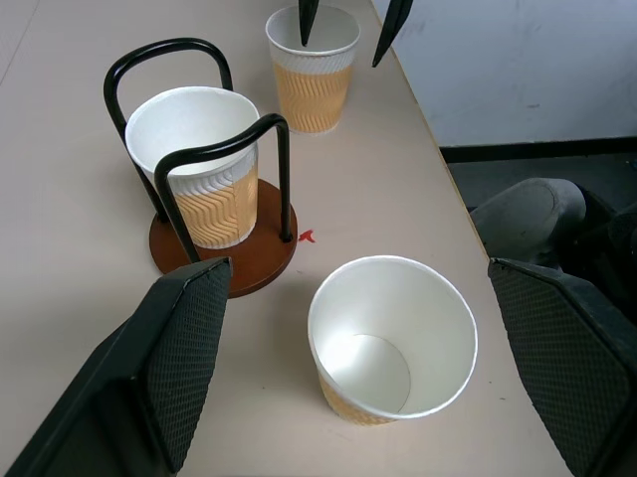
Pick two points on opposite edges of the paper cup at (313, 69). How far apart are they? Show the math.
Real span ≈ 6.1 cm
Endpoints: (274, 72), (352, 67)
Span in the image = √((352 − 274)² + (72 − 67)²) = 78 px
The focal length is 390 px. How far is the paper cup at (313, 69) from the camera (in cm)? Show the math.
Distance = focal length × real span ÷ span in the image = 390 × 6.1 ÷ 78 = 30.5 cm
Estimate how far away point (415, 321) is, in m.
0.212
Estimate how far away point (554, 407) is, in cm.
7.5
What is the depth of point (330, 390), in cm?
17.8
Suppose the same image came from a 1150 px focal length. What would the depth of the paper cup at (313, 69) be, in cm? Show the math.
Distance = focal length × real span ÷ span in the image = 1150 × 6.1 ÷ 78 = 89.9 cm
